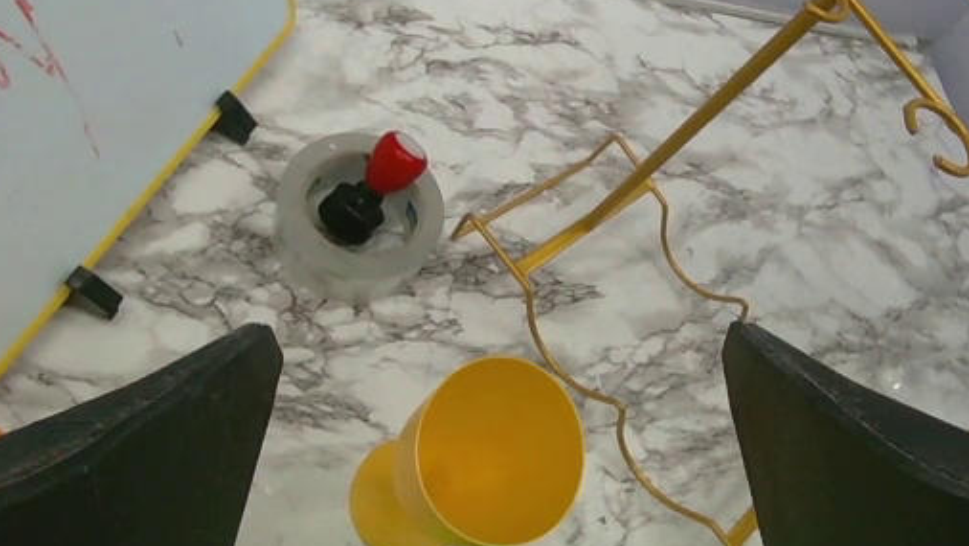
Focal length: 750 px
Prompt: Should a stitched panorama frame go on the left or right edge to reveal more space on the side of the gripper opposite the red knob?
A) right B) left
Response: A

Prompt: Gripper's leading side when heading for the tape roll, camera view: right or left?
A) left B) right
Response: A

